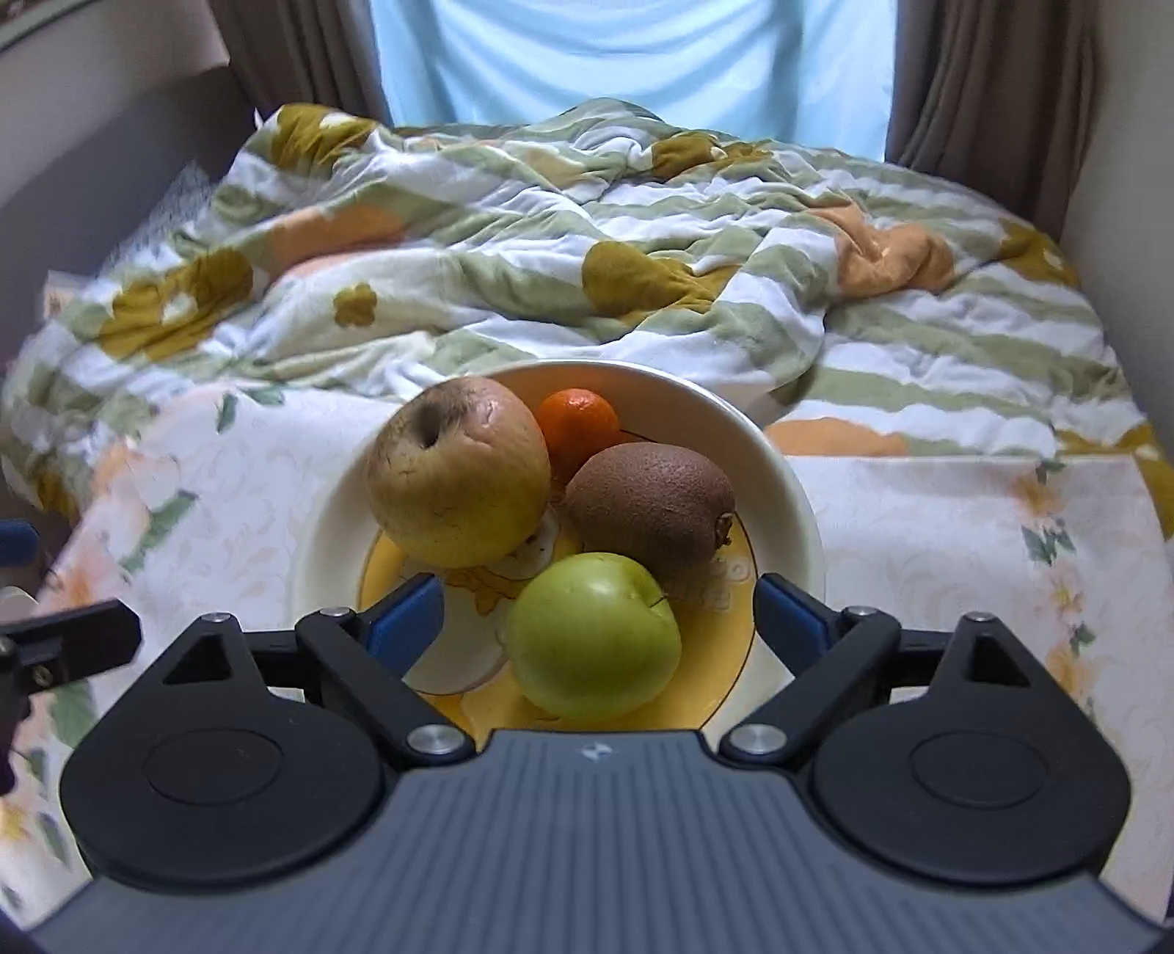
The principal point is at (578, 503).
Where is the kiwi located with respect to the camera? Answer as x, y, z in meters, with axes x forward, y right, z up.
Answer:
(0.183, 0.019, -0.019)
